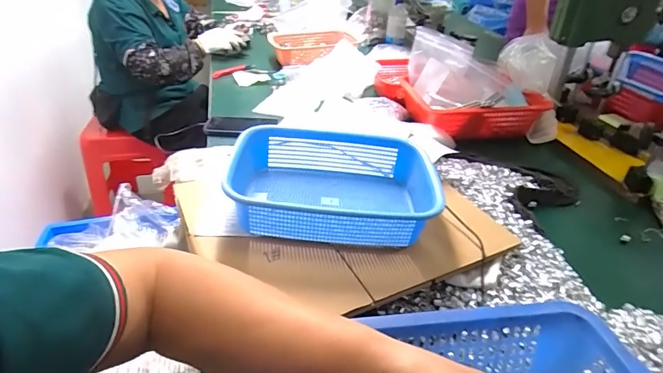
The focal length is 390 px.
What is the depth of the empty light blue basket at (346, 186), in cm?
56.3
